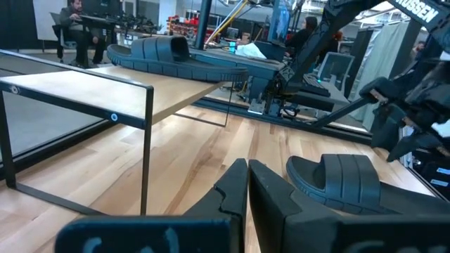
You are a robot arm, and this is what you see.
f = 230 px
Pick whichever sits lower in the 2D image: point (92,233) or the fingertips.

Point (92,233) is lower in the 2D image.

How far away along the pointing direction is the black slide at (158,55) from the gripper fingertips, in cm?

36.6 centimetres along the approach axis.

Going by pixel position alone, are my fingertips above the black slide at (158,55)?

Nope.

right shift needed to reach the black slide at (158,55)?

Nope

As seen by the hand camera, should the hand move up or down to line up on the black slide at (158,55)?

In the picture, up.

